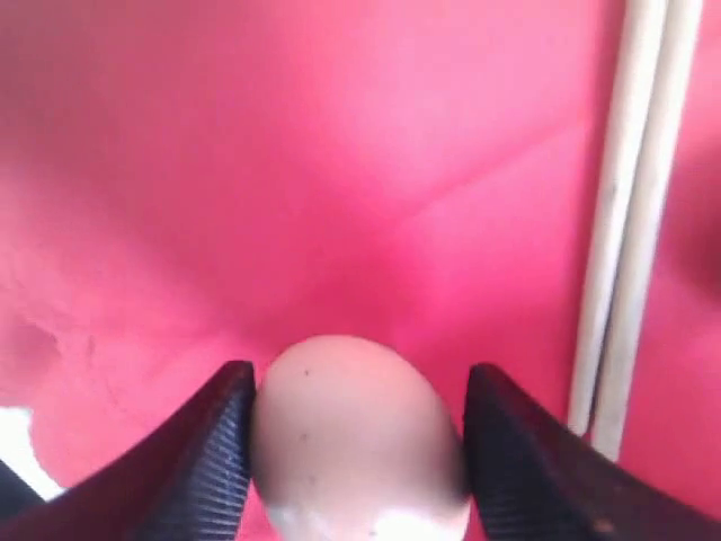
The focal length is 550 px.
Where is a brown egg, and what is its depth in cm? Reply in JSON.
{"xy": [356, 453], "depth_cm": 9.8}
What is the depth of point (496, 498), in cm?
9.8
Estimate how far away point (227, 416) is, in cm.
9.5
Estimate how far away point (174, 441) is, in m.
0.084
